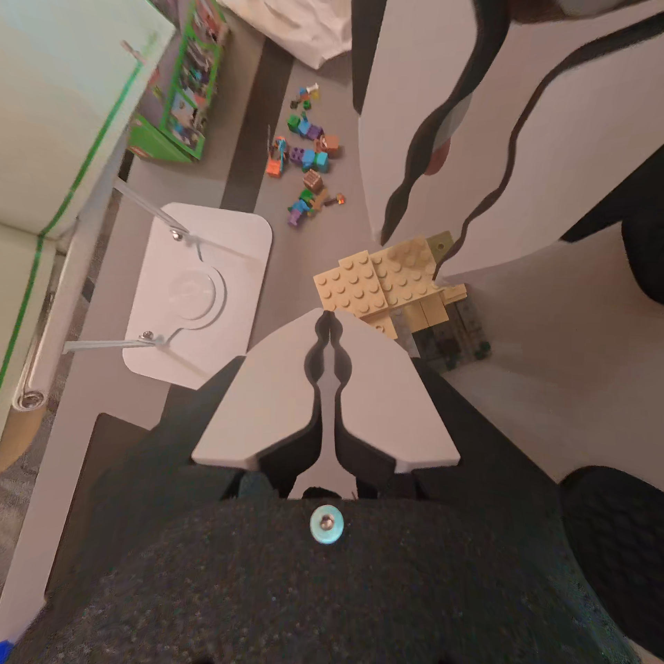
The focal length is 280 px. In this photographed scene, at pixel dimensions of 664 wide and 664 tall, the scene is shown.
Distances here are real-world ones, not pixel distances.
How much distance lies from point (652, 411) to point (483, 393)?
151 mm

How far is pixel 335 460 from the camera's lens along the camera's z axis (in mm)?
315

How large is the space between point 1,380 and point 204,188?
11.54 inches

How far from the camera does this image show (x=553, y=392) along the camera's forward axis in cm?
28.3

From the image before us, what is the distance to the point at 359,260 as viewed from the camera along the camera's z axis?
5.63 inches

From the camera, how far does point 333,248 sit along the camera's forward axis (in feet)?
1.082

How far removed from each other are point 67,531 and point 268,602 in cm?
51.7

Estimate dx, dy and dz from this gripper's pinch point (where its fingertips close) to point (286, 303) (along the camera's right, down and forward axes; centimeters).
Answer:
(-5.4, -2.5, 19.2)

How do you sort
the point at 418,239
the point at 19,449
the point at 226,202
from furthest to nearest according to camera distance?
the point at 226,202 > the point at 19,449 > the point at 418,239

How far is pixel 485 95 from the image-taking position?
31.1 cm

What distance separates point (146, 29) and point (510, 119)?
342 millimetres

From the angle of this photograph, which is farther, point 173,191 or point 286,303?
point 173,191

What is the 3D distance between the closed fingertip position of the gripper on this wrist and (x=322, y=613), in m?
0.115

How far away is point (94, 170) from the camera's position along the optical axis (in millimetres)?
153

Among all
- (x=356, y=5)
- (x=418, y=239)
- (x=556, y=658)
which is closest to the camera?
(x=556, y=658)

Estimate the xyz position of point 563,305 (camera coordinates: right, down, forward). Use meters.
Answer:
(0.238, -0.027, 0.286)

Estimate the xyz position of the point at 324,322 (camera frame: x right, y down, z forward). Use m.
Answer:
(-0.003, -0.004, 0.118)

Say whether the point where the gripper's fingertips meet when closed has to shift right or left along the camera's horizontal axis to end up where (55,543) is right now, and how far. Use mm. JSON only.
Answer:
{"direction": "left", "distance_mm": 361}

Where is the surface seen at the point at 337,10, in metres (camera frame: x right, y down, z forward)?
(0.006, -0.367, 0.318)

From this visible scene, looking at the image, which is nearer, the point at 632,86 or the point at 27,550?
the point at 632,86

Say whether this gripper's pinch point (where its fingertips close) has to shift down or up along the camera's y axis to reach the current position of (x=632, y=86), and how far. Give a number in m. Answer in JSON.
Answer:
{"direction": "up", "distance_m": 0.039}

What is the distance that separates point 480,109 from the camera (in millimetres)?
311

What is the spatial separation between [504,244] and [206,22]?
1.533 ft

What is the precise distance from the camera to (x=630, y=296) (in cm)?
27.7

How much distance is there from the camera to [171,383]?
0.353m

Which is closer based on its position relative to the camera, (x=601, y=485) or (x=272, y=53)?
(x=601, y=485)

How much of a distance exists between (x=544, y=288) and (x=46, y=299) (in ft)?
1.375
